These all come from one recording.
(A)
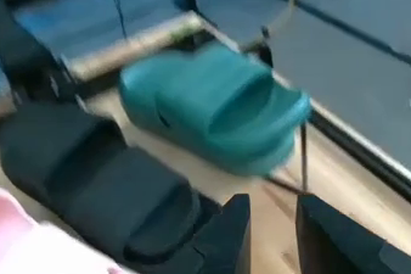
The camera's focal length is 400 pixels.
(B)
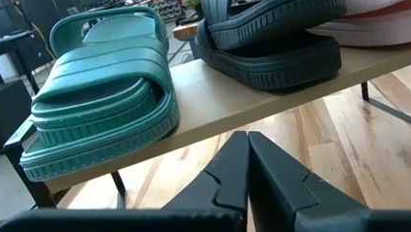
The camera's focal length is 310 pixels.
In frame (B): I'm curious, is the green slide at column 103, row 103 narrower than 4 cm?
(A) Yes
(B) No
B

